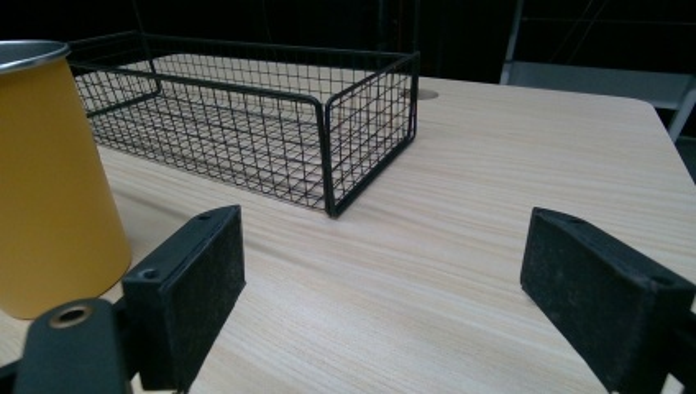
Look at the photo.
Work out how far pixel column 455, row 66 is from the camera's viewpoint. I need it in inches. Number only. 74.1
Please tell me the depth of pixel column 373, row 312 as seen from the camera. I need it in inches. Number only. 6.6
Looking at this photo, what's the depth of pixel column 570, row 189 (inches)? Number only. 9.8
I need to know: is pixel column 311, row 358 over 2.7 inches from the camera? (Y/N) Y.
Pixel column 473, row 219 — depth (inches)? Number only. 8.9
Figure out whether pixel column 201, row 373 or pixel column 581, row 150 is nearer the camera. pixel column 201, row 373
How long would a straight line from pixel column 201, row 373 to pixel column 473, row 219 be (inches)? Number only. 6.7
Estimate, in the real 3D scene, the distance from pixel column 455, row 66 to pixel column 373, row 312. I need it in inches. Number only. 76.9
